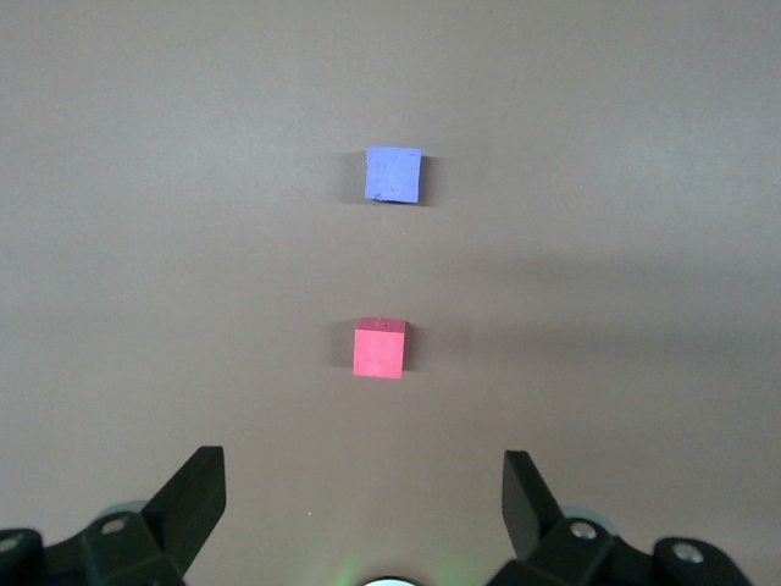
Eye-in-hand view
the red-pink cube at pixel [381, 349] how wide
Around 0.062 m
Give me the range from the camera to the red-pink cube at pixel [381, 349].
Around 0.577 m
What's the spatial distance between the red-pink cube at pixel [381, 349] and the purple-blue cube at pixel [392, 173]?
Around 0.208 m
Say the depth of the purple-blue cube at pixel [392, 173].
Around 0.534 m
